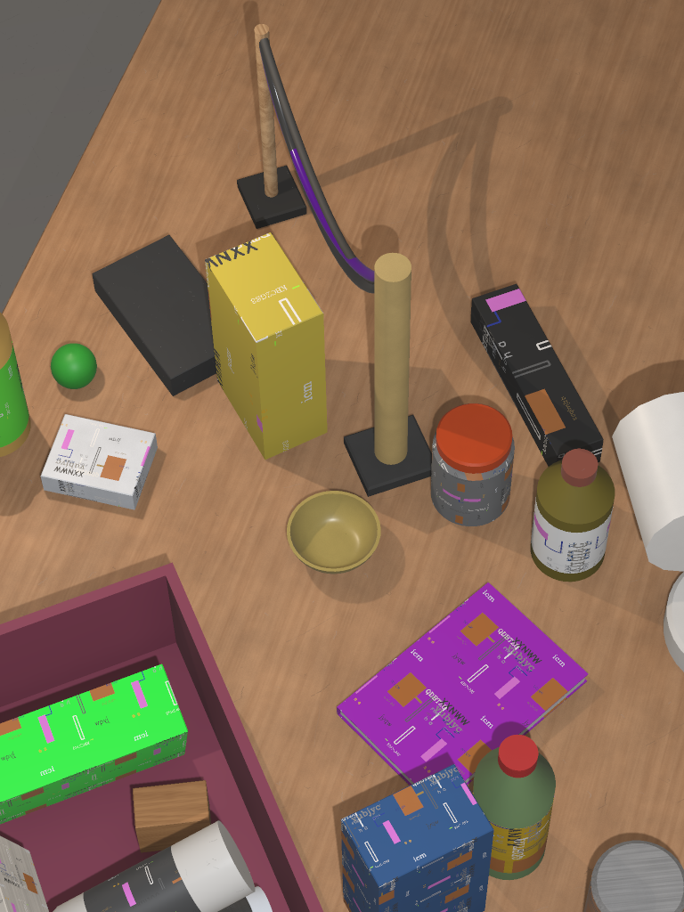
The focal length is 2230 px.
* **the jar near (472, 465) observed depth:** 1.91 meters
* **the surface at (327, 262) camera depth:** 2.16 meters
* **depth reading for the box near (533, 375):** 2.04 meters
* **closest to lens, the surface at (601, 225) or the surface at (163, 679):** The surface at (163, 679)
